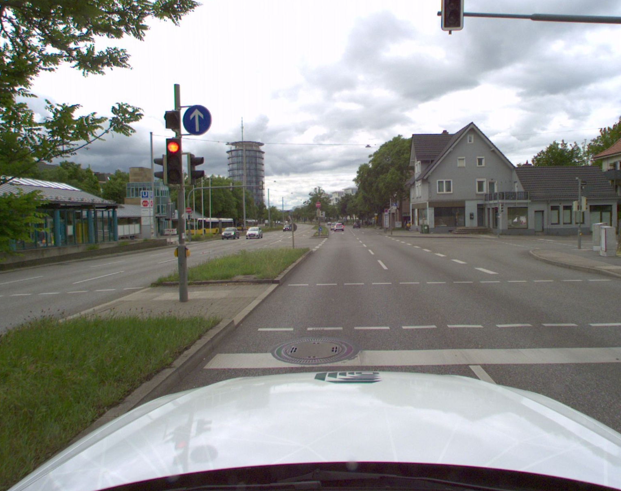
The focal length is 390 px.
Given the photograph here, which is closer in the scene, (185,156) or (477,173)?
(185,156)

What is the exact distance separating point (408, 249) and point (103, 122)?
18693mm

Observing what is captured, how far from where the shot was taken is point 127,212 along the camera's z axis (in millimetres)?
57345

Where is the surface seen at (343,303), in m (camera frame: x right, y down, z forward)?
(0.68, 1.09, 7.67)

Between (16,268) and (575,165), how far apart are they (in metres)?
47.8

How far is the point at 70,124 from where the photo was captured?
3.64 metres

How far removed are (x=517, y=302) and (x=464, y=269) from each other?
17.0ft

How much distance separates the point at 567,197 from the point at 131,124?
1703 inches

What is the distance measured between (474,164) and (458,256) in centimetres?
2929

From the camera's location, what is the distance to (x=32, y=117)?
396 cm

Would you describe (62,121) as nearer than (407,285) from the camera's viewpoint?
Yes

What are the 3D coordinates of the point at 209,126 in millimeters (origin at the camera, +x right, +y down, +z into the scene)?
(-1942, -2322, 7817)

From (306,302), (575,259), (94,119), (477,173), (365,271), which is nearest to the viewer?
(94,119)

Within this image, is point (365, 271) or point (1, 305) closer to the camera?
point (1, 305)

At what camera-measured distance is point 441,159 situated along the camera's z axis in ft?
136

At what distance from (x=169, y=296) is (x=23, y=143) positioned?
5.12m

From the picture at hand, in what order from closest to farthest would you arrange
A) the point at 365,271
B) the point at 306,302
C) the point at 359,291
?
the point at 306,302 → the point at 359,291 → the point at 365,271

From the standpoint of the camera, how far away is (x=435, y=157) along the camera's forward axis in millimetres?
44747

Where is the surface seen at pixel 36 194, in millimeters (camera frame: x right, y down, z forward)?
(-2583, -491, 3964)

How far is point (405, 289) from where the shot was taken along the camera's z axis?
8904mm

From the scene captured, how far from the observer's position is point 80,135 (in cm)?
375

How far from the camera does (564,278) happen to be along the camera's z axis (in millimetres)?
10012

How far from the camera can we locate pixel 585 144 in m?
53.5
